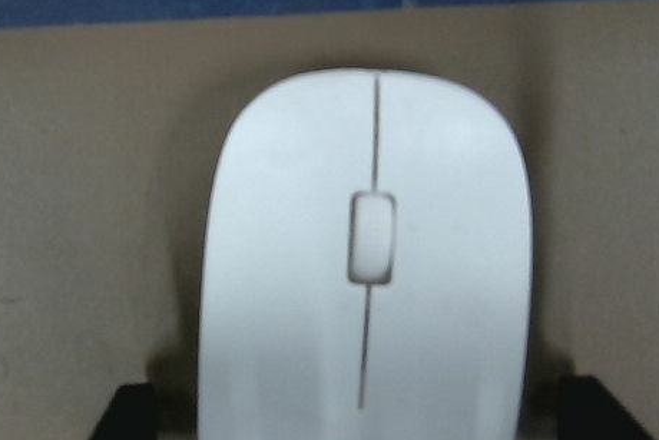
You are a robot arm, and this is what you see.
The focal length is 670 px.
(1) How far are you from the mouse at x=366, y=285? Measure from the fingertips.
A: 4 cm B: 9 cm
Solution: A
